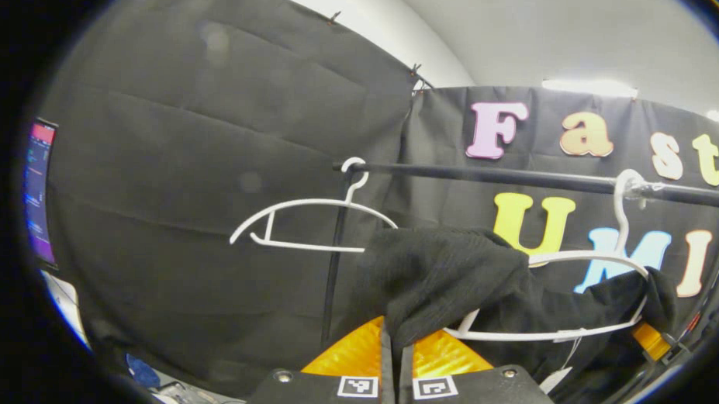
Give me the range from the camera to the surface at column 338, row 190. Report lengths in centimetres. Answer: The surface at column 338, row 190 lies at roughly 104.7 centimetres from the camera.
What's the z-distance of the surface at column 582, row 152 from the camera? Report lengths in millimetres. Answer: The surface at column 582, row 152 is at a depth of 677 millimetres.
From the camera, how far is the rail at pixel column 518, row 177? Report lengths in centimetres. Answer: The camera sees the rail at pixel column 518, row 177 at a depth of 24.9 centimetres.
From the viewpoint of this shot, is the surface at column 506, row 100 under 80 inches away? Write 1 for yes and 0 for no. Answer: 1
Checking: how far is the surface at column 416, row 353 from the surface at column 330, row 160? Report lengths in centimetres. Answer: Straight-line distance, the surface at column 416, row 353 to the surface at column 330, row 160: 98.1 centimetres.
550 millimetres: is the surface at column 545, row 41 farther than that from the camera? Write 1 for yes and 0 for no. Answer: 1
